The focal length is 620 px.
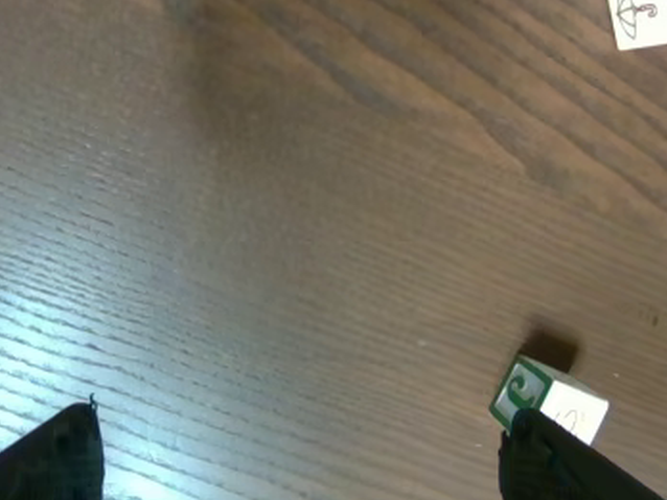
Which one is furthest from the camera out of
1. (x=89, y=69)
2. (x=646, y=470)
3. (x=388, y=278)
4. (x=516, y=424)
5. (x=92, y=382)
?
(x=646, y=470)

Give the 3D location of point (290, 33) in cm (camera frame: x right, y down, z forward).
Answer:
(-1.7, -8.3, 23.4)

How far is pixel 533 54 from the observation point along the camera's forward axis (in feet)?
0.856

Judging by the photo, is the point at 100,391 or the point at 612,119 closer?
the point at 100,391

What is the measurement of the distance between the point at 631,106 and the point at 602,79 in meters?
0.019

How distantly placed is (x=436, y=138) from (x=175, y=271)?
118 mm

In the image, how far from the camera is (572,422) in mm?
262

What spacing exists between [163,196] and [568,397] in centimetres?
18.0

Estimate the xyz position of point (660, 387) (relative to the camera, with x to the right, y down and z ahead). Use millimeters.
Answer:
(157, 66, 310)

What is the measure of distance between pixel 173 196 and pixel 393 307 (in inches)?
4.02

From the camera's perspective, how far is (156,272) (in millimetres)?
238

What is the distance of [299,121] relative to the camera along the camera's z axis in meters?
0.241

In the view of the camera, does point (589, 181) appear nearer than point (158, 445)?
No

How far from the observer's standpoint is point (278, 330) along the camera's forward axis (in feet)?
0.837

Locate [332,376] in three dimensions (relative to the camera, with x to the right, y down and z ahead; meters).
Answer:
(-0.001, 0.053, 0.265)

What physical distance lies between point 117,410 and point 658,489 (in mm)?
264

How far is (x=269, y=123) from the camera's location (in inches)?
9.38

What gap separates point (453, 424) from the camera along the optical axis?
28.5 cm

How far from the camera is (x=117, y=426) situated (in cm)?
24.6

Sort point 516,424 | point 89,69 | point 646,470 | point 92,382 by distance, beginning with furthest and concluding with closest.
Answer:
point 646,470
point 92,382
point 89,69
point 516,424

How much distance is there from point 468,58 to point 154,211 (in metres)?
0.140

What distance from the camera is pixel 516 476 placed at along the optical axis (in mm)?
93

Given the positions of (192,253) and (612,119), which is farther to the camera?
(612,119)
